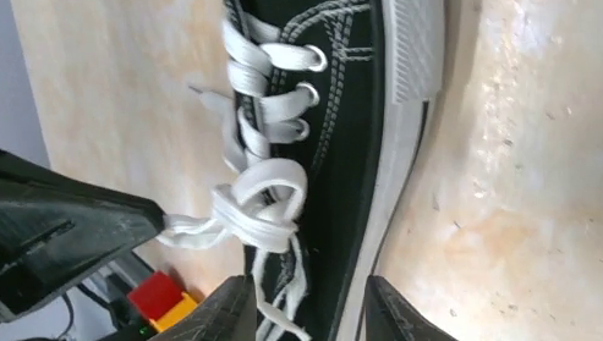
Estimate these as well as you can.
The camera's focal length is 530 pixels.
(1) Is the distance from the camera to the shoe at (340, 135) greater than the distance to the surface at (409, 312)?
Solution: yes
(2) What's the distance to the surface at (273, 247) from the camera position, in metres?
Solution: 0.182
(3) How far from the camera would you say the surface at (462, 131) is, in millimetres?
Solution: 183
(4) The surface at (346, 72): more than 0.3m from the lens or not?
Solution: no
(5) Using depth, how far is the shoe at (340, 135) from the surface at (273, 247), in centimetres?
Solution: 4.6
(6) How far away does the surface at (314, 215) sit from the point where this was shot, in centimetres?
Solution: 21.4
